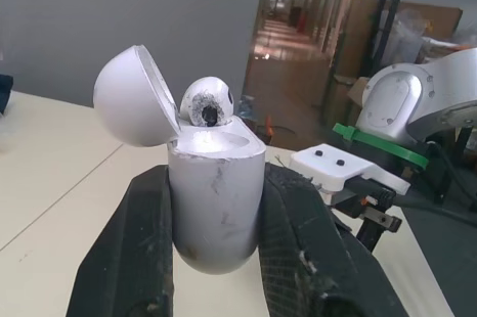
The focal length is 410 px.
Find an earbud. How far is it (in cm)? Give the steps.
Location: (206, 106)
Edges: (181, 101), (232, 101)
Span in the image = 232 − 181 = 51 px
Actual span ≈ 1.1 cm
Depth = focal length × actual span / span in the image = 410 × 1.1 / 51 = 8.8 cm
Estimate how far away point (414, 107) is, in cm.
29.5
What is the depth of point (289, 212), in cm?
7.2
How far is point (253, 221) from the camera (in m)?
0.082
